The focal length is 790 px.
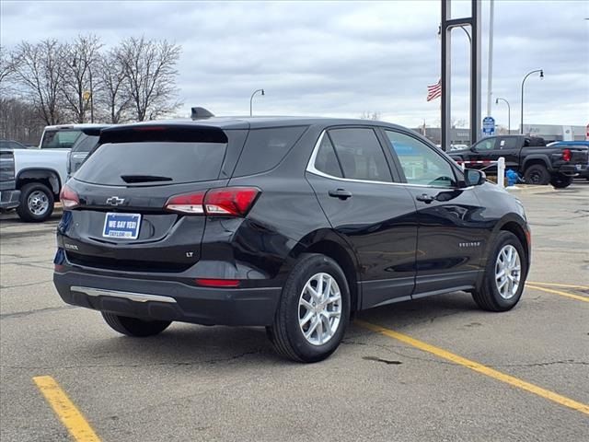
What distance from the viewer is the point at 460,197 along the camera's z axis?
675cm

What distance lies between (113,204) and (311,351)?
164cm

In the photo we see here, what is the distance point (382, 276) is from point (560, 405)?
1.74 meters

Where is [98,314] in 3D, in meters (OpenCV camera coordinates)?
(-1.79, 0.85, 7.25)

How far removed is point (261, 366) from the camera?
5.39 metres

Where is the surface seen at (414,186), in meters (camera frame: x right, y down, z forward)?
(0.96, -0.27, 6.32)

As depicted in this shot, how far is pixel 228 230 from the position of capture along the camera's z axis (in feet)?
16.1

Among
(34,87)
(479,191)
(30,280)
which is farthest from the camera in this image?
(34,87)

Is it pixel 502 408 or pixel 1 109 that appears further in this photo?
pixel 1 109

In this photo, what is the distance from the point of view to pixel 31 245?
13.1 meters

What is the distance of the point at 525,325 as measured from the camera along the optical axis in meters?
6.58

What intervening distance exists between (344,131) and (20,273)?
18.7ft

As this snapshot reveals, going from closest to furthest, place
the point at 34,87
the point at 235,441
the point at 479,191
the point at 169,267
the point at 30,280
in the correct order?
the point at 235,441 < the point at 169,267 < the point at 479,191 < the point at 30,280 < the point at 34,87

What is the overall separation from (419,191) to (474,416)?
2363mm

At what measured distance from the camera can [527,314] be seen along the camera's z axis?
7023 millimetres

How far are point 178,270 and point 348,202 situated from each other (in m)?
1.35

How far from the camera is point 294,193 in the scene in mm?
5266

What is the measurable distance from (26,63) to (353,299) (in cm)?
4901

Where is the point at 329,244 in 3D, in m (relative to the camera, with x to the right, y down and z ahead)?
(0.25, 0.16, 5.50)

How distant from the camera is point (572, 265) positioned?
10125 millimetres

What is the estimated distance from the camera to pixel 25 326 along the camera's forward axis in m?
6.82

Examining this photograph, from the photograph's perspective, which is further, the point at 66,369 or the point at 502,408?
the point at 66,369
